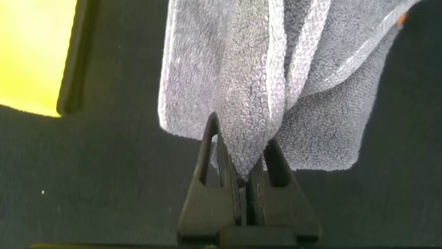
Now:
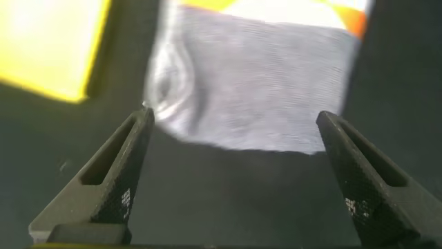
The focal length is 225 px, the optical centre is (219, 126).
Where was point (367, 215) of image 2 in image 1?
on the gripper
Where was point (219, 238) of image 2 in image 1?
out of view
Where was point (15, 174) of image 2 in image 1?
out of view
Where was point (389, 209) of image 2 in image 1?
on the gripper
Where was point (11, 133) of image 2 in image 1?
out of view
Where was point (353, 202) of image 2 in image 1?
on the gripper
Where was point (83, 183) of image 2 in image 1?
on the gripper
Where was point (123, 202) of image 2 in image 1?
on the gripper
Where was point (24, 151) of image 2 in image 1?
out of view
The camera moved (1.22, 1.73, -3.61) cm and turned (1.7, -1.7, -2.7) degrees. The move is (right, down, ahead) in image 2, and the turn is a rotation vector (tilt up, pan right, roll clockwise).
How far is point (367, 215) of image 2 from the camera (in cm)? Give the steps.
Same point in image 1: it moves with the camera, so can't triangulate
Estimated depth ~ 8.2 cm
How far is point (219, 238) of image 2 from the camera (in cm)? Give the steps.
Same point in image 1: out of view, so can't triangulate
Estimated depth ~ 25.2 cm
